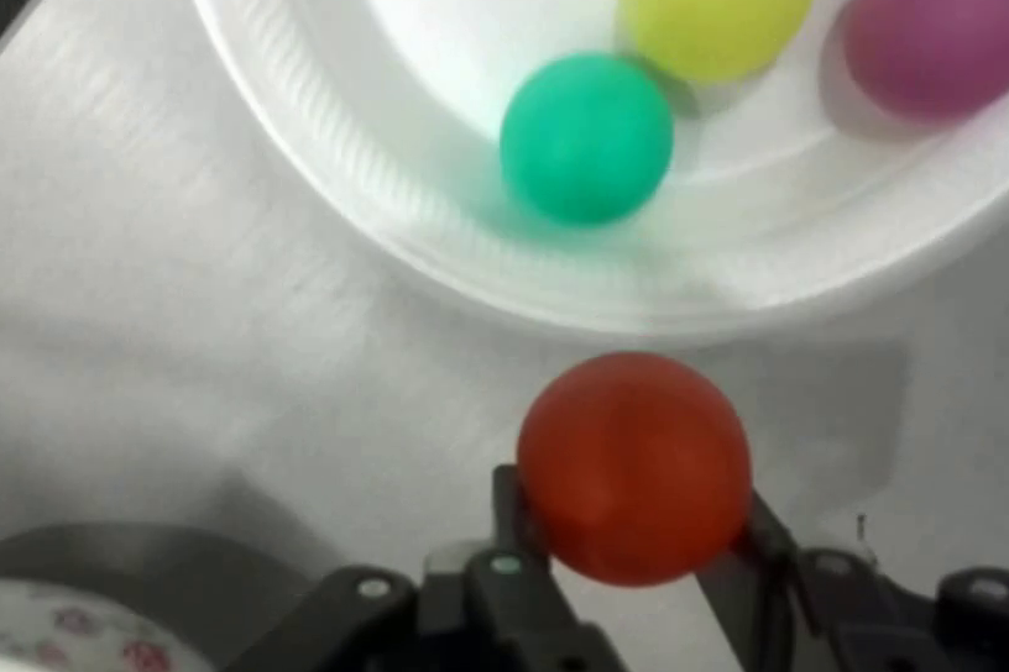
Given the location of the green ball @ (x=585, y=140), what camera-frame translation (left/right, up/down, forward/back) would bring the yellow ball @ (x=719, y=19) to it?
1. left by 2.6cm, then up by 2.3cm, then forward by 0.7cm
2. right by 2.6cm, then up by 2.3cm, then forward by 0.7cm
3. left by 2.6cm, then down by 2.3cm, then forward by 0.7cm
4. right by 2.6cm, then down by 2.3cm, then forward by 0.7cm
3
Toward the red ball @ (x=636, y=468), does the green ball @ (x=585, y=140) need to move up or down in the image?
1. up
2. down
2
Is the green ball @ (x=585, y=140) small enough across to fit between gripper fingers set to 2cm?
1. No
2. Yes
1
